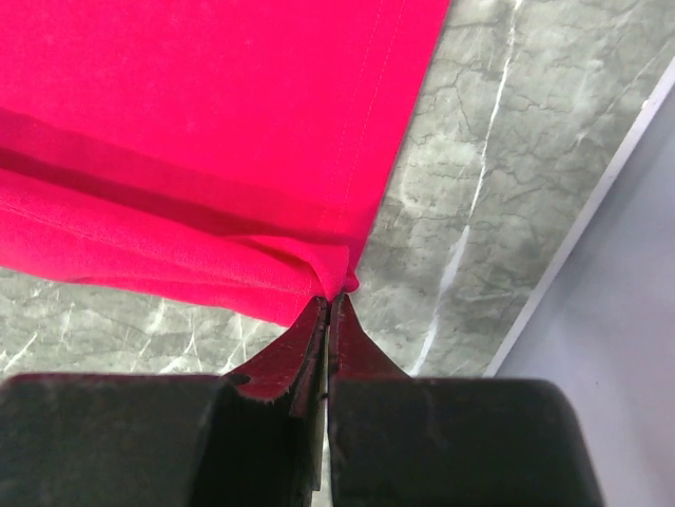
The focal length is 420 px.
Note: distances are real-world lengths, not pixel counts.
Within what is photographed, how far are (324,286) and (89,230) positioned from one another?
91 millimetres

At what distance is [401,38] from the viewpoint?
0.14m

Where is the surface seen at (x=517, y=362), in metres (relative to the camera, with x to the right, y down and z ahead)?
(0.081, 0.052, 0.194)

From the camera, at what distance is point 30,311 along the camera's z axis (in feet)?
0.63

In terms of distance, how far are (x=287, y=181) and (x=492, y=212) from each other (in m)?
0.08

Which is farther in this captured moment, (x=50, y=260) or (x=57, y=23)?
(x=50, y=260)

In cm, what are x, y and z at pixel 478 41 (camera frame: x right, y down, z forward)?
(4.6, -7.2, 14.2)

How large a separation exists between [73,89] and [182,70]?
0.139 feet

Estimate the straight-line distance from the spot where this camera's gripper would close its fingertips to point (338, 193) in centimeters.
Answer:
4.3

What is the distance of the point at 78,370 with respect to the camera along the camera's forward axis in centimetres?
20.4

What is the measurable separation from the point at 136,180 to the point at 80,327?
0.272 feet

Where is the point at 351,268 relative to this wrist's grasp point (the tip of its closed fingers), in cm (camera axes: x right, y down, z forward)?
(0.8, -1.1, 2.1)

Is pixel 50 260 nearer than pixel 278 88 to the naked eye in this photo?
No

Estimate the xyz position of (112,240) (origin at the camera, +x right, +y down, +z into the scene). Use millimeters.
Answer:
(-88, -4, 155)

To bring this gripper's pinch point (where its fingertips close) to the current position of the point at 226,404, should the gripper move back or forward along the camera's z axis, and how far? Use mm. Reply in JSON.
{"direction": "back", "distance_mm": 113}

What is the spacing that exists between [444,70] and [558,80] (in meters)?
0.04

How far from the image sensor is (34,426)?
32 millimetres

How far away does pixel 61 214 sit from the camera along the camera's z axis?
154 millimetres

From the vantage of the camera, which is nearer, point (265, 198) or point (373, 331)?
point (265, 198)

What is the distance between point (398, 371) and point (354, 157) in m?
0.10

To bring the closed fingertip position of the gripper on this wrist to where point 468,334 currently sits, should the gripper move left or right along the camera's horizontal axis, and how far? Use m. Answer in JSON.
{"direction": "right", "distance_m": 0.061}

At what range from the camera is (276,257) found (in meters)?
0.16

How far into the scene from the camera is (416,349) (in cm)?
19.3

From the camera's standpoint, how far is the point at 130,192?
165 mm

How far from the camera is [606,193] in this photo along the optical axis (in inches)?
6.36
